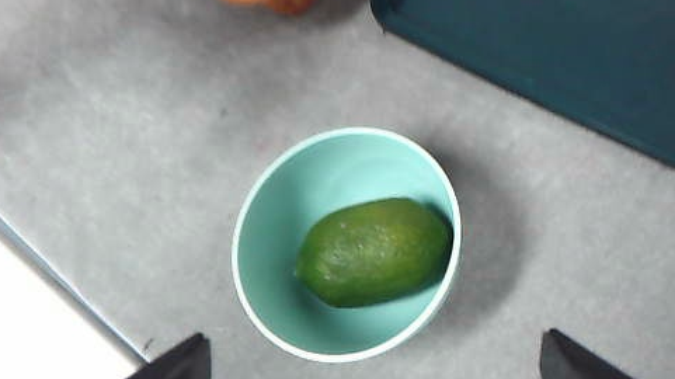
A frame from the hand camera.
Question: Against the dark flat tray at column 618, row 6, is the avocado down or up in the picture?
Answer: Down

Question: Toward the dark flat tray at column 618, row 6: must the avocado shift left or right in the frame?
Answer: Right

